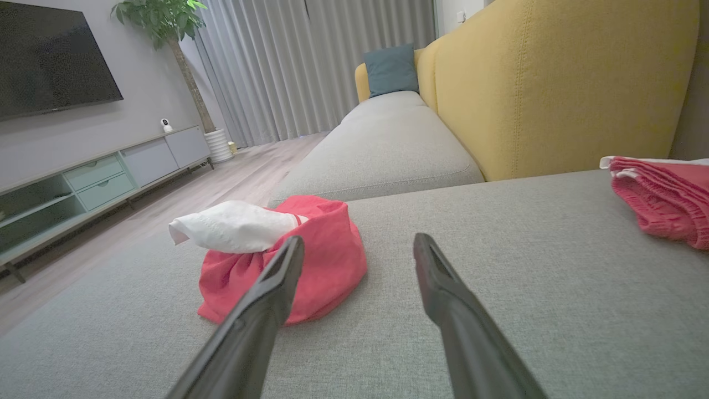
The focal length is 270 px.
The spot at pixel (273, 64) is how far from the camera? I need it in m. Estimated at 3.473m.
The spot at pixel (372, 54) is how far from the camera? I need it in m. Estimated at 2.555m.
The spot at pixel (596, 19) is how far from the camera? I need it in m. Estimated at 0.400m.
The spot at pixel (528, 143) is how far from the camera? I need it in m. Estimated at 0.513m.
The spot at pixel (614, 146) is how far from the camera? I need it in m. Estimated at 0.481m.
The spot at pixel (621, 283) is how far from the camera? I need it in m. Estimated at 0.208m.
